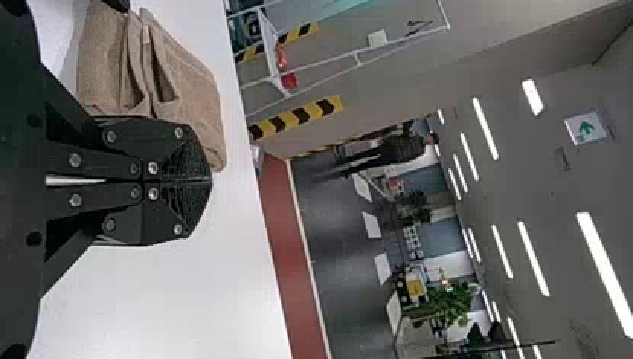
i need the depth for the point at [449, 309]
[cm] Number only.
807.3
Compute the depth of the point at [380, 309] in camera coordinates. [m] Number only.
5.725
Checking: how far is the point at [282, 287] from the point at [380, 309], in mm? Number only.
3702
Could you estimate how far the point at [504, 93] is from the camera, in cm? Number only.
469.1
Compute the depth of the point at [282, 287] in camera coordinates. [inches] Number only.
102.0
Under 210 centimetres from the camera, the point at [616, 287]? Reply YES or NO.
NO.
